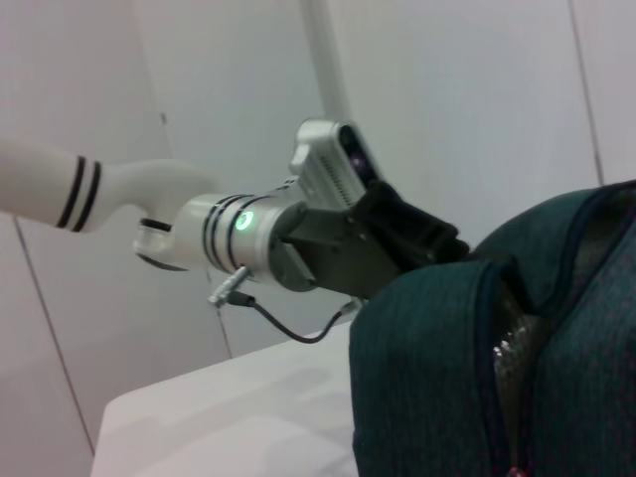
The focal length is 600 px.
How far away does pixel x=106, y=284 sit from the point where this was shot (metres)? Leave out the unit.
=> 1.49
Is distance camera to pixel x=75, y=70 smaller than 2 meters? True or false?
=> True.
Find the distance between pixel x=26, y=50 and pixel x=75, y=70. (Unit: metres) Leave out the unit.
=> 0.11
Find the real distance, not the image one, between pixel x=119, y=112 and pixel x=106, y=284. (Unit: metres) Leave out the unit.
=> 0.42
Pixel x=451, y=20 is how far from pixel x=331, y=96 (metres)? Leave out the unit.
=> 0.61
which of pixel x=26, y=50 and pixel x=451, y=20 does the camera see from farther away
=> pixel x=26, y=50
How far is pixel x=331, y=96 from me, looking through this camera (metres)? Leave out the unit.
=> 1.42
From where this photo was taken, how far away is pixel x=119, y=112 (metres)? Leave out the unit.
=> 1.41
